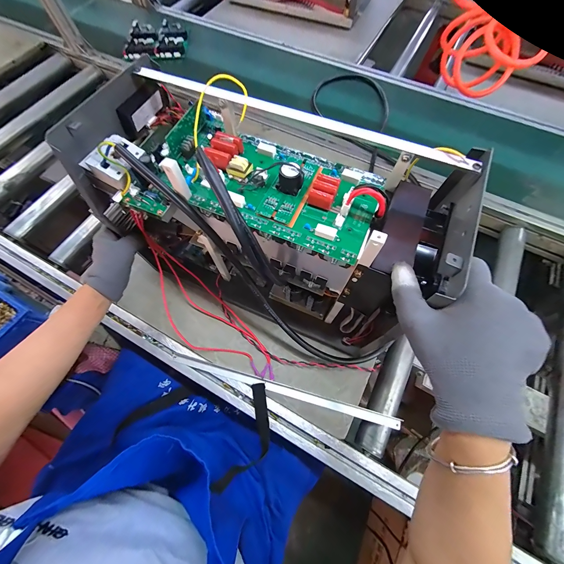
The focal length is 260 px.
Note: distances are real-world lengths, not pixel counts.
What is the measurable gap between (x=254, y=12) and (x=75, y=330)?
4.212ft

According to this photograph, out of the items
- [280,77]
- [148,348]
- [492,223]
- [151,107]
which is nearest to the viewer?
[151,107]

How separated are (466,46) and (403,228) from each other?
299mm

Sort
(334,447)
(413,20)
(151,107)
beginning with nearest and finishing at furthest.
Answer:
(151,107)
(334,447)
(413,20)

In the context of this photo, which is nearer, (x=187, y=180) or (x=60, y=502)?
(x=60, y=502)

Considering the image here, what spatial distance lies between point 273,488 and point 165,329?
13.64 inches

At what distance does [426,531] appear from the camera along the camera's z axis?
236 millimetres

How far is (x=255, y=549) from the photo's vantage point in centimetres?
37.4

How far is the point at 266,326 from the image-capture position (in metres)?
0.495

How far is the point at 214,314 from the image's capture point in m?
0.495

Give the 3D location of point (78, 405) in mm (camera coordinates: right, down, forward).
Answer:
(-518, 313, 648)

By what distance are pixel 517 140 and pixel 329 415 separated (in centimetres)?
87.0

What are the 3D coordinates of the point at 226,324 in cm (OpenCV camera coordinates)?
(-10.7, 8.2, 49.2)

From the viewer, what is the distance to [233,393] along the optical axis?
1.483 ft

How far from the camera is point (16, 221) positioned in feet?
1.996

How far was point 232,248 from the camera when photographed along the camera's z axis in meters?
0.386

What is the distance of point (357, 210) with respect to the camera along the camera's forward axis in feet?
0.956

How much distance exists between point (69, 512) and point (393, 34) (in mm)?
1656

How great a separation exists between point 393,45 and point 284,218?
1337mm

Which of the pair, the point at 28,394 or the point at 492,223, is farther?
the point at 492,223

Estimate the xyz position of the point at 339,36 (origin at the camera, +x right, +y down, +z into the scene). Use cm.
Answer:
(20.2, -86.8, 90.0)

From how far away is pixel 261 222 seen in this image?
285mm

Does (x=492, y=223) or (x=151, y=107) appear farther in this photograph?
(x=492, y=223)
